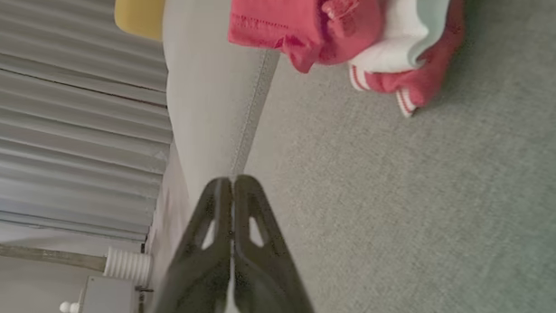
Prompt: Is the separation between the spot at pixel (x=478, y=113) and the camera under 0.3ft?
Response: No.

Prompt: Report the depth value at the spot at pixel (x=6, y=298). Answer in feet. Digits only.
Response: 10

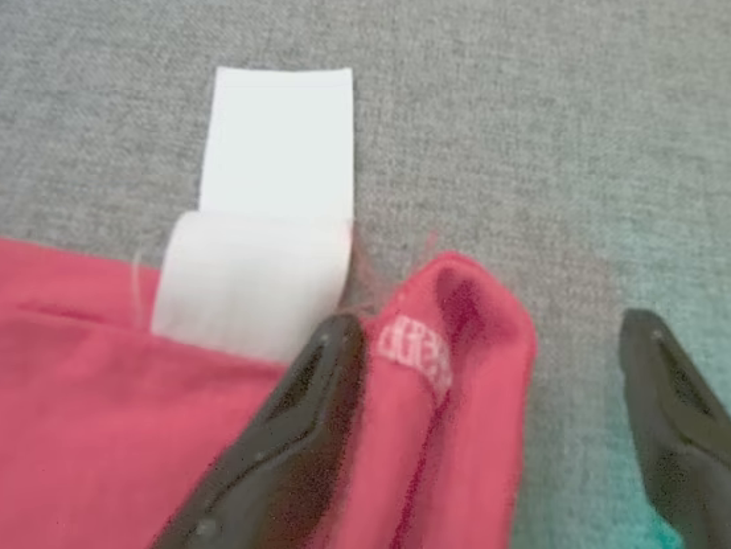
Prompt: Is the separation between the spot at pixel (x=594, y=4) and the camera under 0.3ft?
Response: No.

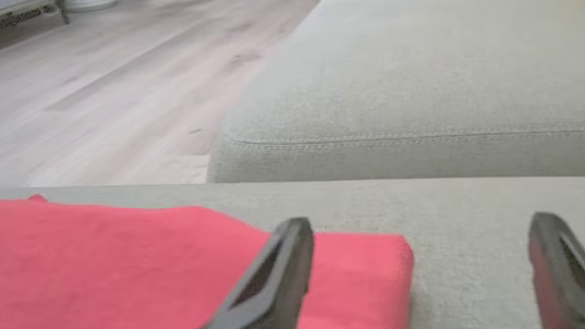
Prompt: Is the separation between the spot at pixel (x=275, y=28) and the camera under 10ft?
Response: Yes.

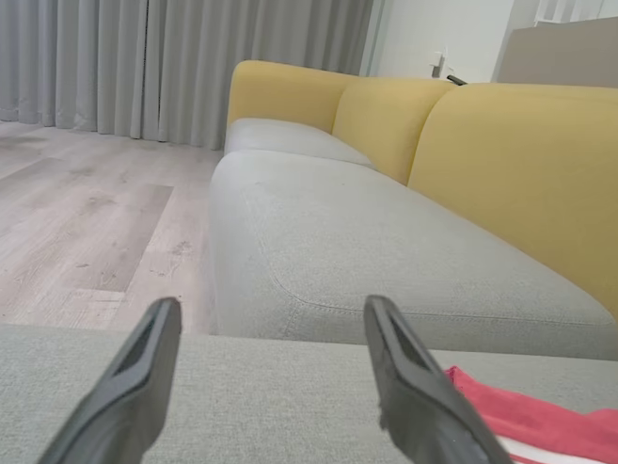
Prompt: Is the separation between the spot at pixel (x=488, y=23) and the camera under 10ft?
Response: Yes.

